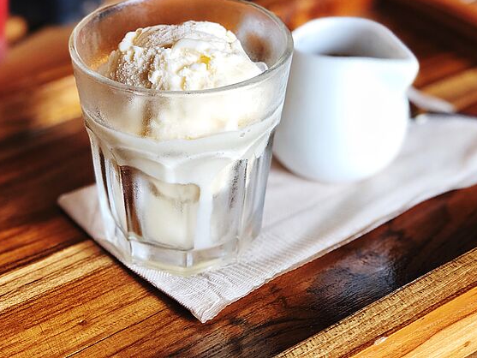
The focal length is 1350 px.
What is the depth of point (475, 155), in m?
0.535
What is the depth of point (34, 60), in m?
0.630
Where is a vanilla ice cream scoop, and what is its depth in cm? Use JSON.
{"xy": [181, 58], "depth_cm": 45.0}
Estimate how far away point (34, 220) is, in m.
0.502
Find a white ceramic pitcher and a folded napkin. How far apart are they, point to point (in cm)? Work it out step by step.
White ceramic pitcher: at (344, 99), depth ≈ 50.2 cm
Folded napkin: at (330, 208), depth ≈ 50.7 cm
Gap in the image plane ≈ 4.1 cm
Depth gap = 50.7 − 50.2 = 0.5 cm
Straight-line distance = √(gap in the image plane² + depth gap²) = √(4.1² + 0.5²) = 4.1 cm
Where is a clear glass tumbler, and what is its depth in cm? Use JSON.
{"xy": [182, 135], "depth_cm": 44.2}
